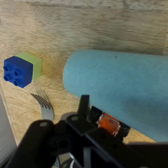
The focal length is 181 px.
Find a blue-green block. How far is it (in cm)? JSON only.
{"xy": [19, 71], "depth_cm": 23.5}
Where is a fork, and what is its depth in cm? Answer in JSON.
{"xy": [47, 111], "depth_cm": 30.6}
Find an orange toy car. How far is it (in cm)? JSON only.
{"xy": [109, 125], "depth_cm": 21.7}
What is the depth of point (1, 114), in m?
1.607
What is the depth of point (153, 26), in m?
0.189
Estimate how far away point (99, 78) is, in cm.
16.7
